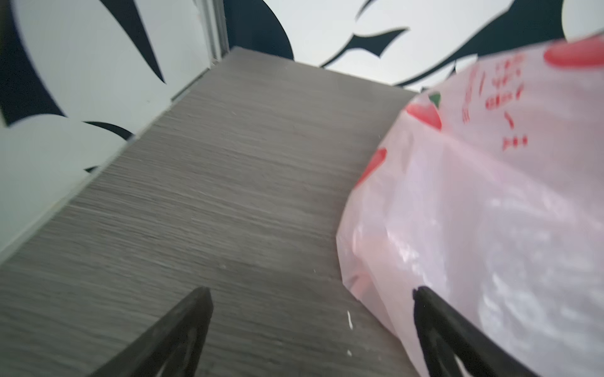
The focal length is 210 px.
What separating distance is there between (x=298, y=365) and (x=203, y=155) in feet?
0.658

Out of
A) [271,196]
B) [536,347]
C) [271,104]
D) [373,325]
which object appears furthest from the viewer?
[271,104]

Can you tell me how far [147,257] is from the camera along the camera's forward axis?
16.0cm

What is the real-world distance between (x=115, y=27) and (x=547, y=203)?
41.1cm

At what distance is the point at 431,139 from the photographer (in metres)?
0.140

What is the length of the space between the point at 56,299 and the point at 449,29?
55.2 centimetres

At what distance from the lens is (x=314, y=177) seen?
23.3 centimetres

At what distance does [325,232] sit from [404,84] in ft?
1.188

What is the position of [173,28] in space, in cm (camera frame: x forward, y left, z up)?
(32.8, 20.8, 22.4)

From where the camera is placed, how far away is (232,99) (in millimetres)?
309

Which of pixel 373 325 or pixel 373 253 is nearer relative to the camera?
pixel 373 253

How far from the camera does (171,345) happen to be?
6.9cm

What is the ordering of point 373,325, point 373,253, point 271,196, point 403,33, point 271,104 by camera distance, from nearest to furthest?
point 373,253 < point 373,325 < point 271,196 < point 271,104 < point 403,33

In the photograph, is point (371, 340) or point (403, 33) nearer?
point (371, 340)

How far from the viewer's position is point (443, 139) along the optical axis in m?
0.137

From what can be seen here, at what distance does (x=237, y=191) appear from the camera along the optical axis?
0.208 meters

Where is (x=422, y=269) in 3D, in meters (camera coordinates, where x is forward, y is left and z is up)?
(0.114, -0.063, -0.044)

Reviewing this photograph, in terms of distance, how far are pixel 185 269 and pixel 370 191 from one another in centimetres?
14.7

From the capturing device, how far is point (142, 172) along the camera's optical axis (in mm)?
209

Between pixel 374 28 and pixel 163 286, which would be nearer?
pixel 163 286

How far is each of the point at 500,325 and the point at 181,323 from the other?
12.9cm

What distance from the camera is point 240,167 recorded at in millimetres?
227

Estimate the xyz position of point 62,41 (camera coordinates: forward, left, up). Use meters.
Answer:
(0.208, 0.242, 0.129)
